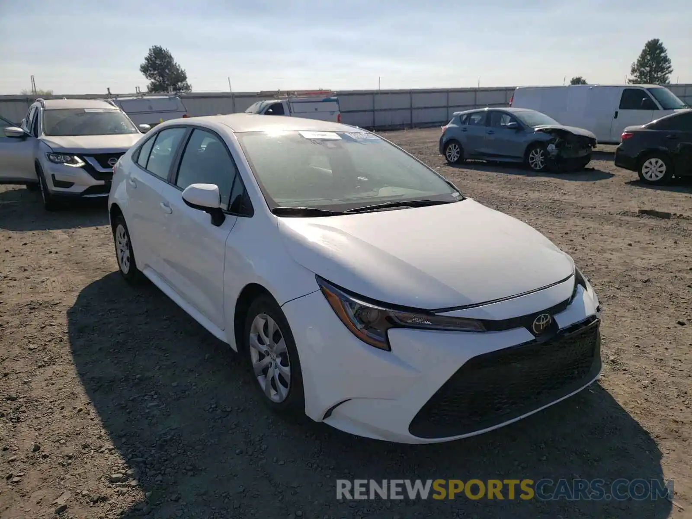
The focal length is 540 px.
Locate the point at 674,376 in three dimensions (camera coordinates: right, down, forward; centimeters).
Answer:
(220, 78, 359)

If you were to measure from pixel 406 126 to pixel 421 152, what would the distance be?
50.5 feet

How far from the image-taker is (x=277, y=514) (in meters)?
2.47

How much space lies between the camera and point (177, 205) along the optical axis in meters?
3.96

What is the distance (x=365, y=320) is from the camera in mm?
2488

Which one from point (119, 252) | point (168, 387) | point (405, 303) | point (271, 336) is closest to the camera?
point (405, 303)

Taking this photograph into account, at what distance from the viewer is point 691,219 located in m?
7.93

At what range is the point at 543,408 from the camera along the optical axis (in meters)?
2.69

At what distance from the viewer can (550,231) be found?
743cm

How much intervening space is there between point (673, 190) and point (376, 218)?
941 centimetres

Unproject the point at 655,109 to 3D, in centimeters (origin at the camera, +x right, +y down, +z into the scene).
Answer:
(867, -420, 1506)

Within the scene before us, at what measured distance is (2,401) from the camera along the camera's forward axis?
3396mm

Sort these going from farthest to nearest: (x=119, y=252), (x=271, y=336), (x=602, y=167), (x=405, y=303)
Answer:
(x=602, y=167), (x=119, y=252), (x=271, y=336), (x=405, y=303)

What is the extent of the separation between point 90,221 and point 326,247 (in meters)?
6.90

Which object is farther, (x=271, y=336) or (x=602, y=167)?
(x=602, y=167)

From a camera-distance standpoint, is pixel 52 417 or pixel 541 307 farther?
pixel 52 417

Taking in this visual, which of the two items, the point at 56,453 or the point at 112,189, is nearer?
the point at 56,453

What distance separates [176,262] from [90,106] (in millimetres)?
7766

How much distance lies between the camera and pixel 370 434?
257 cm

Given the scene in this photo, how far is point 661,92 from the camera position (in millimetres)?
15406

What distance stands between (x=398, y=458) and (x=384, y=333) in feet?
2.66

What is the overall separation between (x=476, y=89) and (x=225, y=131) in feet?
118

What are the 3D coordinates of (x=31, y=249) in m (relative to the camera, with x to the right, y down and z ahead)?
(-4.01, -0.12, 6.86)
